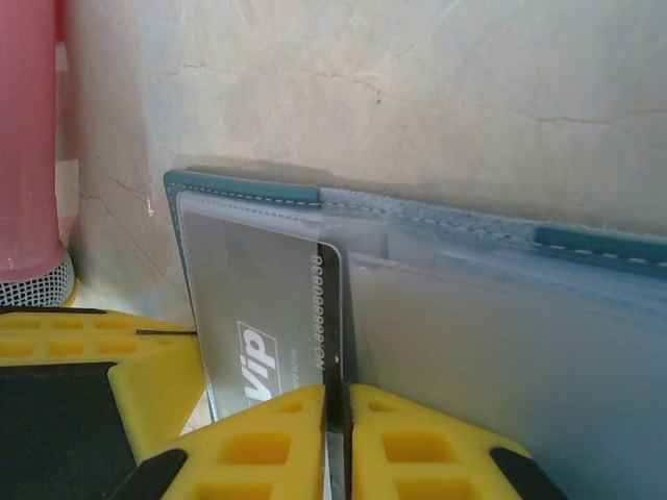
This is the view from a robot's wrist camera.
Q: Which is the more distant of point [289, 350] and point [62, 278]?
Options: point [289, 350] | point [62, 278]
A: point [62, 278]
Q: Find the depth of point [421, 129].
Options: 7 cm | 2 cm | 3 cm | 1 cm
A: 7 cm
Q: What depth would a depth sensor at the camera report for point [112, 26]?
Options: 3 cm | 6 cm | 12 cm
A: 12 cm
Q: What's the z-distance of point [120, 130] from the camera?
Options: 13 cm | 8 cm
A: 13 cm
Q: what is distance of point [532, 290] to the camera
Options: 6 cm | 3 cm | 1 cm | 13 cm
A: 6 cm
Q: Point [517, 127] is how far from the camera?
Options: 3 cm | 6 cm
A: 6 cm
